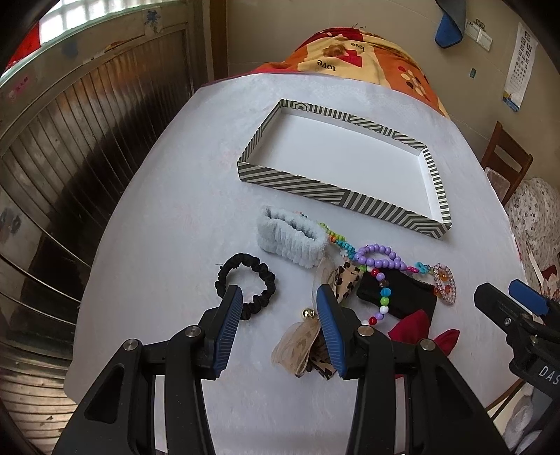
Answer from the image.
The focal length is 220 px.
Q1. I wonder if the point at (440, 190) is further away from the camera than the point at (228, 107).
A1. No

Q2. Guess how far the point at (158, 335) is from the lens.
A2. It's about 0.187 metres away.

Q3. Which one is deeper in the image, the point at (217, 396) or the point at (387, 376)?
A3. The point at (217, 396).

Q4. Guess how far the point at (424, 180) is from the lens.
A4. 0.348 metres.

Q5. Depth to the point at (347, 133), please.
A5. The camera is 0.391 metres from the point at (347, 133).

